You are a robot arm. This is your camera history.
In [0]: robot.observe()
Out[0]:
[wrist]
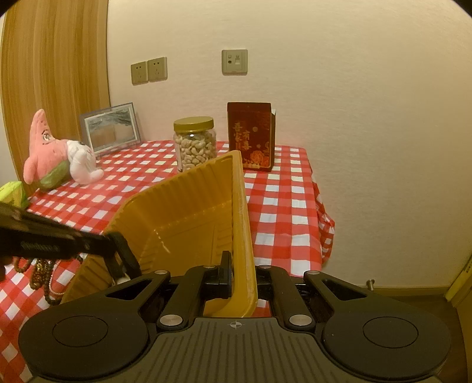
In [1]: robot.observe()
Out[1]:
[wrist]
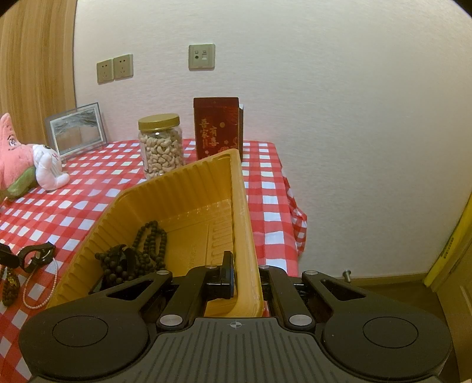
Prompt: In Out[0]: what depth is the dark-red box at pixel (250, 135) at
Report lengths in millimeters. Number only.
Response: 495

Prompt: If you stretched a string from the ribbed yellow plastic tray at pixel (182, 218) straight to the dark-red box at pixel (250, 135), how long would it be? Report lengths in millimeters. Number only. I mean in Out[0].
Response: 263

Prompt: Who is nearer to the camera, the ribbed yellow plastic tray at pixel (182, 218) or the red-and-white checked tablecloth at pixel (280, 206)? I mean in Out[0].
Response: ribbed yellow plastic tray

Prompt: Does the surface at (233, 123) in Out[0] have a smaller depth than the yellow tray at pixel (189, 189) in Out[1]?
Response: no

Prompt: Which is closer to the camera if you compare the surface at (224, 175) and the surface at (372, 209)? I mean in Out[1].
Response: surface at (224, 175)

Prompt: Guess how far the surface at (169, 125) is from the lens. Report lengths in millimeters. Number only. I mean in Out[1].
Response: 419

